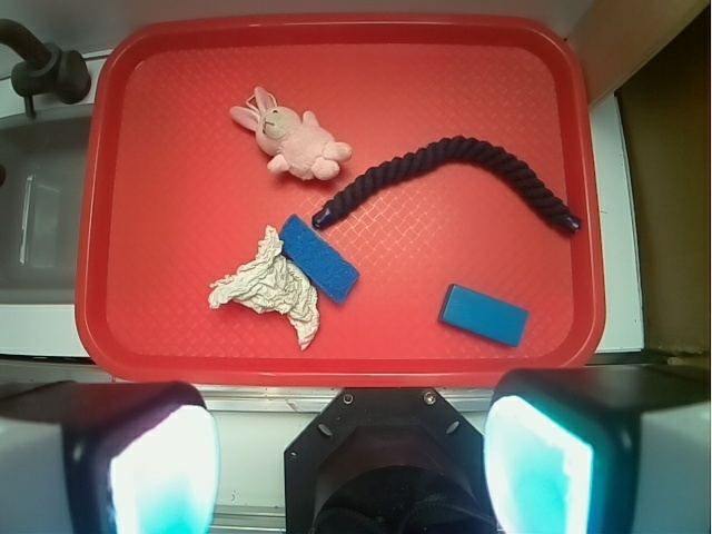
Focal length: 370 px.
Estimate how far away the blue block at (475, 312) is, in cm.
29.2
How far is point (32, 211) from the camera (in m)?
0.328
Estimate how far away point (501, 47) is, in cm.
30.7
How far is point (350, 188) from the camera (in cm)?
29.4
